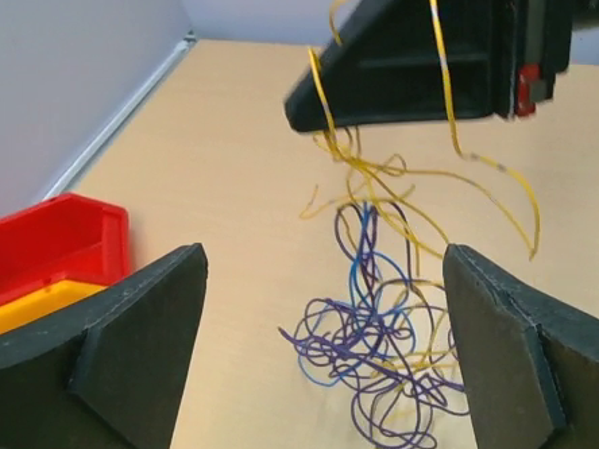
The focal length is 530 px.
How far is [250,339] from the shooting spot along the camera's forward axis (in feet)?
1.650

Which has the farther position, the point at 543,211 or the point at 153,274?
the point at 543,211

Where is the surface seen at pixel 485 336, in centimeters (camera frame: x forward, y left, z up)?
(10.8, -3.9, -2.3)

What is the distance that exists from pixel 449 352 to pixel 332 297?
121 mm

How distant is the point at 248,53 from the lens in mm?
808

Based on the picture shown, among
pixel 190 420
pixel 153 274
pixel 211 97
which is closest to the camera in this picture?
pixel 153 274

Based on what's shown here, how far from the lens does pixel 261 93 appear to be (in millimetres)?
737

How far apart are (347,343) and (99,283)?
0.235m

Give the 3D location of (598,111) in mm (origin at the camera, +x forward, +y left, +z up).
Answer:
(584, -351, 133)

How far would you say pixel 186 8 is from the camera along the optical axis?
86.4cm

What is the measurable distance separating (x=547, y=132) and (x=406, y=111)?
0.453 metres

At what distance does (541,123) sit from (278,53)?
0.400 metres

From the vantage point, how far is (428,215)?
54.7 centimetres

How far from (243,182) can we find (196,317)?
1.624ft

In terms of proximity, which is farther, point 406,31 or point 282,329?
point 282,329

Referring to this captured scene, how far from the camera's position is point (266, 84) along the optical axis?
0.748 m

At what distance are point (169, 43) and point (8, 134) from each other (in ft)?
1.016

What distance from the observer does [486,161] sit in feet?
1.881

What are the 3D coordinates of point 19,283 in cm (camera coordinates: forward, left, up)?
(59.8, 30.1, -6.3)

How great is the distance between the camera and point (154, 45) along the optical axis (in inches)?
32.41

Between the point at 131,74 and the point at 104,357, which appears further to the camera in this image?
the point at 131,74

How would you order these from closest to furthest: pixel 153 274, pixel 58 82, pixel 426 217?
pixel 153 274 → pixel 426 217 → pixel 58 82

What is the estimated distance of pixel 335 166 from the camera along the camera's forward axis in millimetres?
618
